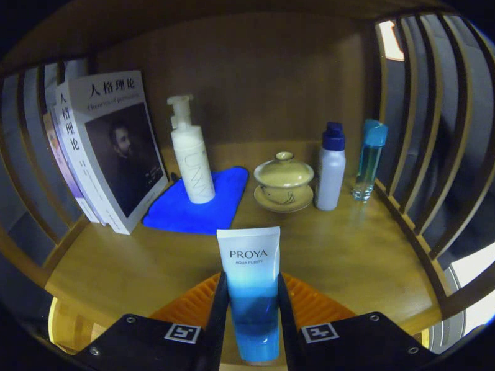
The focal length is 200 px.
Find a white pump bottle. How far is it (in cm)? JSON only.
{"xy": [192, 154], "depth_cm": 26.4}
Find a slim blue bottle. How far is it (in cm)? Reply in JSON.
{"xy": [370, 157], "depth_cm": 25.6}
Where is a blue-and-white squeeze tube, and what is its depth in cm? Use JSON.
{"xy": [251, 268], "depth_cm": 12.4}
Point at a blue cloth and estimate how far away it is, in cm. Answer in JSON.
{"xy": [205, 210], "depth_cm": 28.3}
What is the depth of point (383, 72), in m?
0.21
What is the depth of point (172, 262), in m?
0.23
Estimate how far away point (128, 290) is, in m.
0.18
